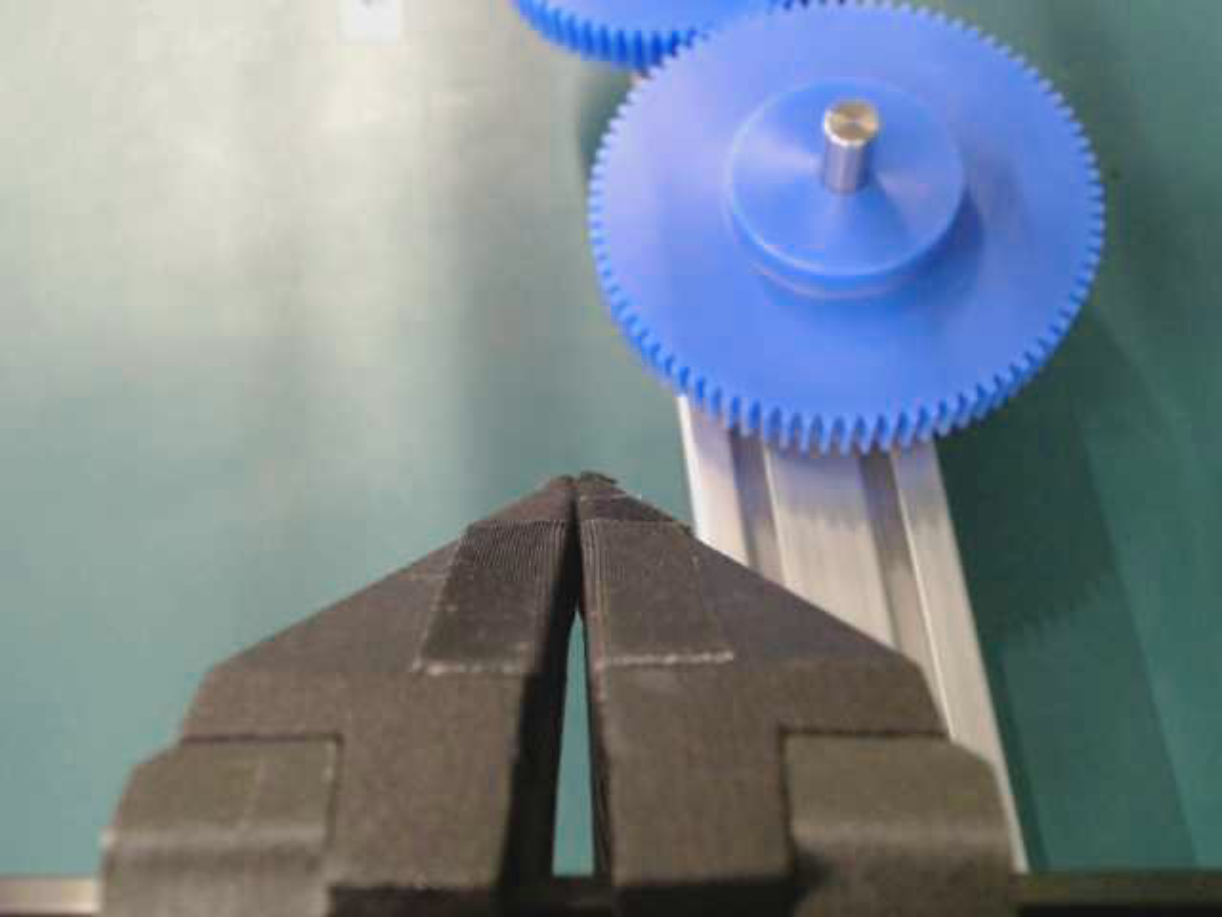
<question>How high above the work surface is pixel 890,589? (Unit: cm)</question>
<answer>Approx. 2cm.</answer>
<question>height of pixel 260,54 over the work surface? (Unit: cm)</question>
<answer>Approx. 0cm.</answer>
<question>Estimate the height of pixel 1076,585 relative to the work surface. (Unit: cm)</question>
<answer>Approx. 0cm.</answer>
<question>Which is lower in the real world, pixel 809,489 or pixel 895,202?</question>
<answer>Pixel 809,489.</answer>
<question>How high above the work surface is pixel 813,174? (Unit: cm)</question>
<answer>Approx. 6cm.</answer>
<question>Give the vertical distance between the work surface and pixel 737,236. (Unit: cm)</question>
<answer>Approx. 5cm.</answer>
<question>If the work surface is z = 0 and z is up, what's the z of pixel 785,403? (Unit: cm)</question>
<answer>Approx. 5cm.</answer>
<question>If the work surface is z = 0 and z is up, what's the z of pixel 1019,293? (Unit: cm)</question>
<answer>Approx. 5cm.</answer>
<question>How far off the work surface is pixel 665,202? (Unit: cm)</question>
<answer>Approx. 5cm.</answer>
